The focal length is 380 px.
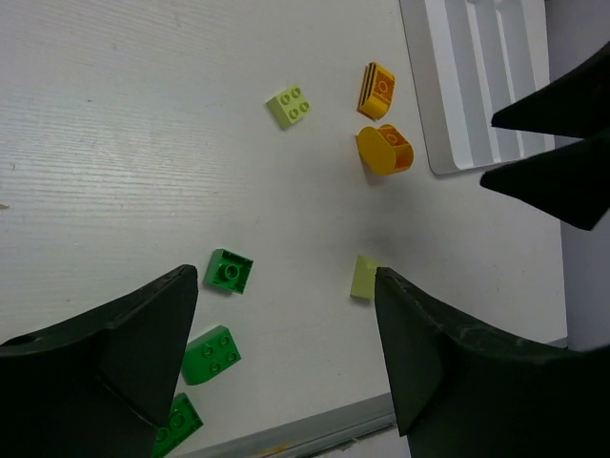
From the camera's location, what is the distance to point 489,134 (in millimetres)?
592

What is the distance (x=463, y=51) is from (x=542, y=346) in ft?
2.00

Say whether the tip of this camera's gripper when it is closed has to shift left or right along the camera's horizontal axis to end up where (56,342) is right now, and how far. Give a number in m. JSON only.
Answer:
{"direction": "left", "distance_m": 0.042}

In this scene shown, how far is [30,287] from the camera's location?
0.27 meters

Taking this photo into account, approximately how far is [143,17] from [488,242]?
21.21 inches

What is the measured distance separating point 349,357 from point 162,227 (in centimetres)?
24.6

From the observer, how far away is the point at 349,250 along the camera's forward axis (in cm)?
42.6

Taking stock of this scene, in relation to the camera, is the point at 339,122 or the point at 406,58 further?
the point at 406,58

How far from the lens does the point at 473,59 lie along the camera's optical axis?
56.1 cm

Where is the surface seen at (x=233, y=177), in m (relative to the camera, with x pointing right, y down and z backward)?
(-0.061, -0.052, -0.356)

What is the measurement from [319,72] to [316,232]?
0.591ft

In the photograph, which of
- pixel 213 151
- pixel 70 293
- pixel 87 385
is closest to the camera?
pixel 87 385

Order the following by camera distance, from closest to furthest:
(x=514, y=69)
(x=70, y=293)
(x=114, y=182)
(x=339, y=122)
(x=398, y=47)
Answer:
(x=70, y=293) < (x=114, y=182) < (x=339, y=122) < (x=398, y=47) < (x=514, y=69)

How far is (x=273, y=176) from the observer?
1.243 feet

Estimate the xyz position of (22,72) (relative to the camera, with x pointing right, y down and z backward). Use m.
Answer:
(-0.202, -0.117, -0.271)

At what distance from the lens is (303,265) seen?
0.39 m

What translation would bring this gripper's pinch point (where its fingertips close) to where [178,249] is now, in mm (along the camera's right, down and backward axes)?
(-98, -2, -175)

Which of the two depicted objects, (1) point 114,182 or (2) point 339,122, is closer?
(1) point 114,182

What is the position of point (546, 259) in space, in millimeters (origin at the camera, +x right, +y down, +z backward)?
(452, 48, -674)

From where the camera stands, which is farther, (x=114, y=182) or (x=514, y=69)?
(x=514, y=69)

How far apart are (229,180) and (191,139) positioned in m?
0.05

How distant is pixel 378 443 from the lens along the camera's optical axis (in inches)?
16.82

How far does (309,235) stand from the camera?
398 millimetres

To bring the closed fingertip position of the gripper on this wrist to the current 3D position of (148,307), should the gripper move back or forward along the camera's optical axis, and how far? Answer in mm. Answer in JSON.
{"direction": "back", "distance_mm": 47}

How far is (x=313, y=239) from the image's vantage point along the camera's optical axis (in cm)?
40.0

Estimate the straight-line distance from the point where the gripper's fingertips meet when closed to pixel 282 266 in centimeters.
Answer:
23.0

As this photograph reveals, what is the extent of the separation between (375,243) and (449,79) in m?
0.29
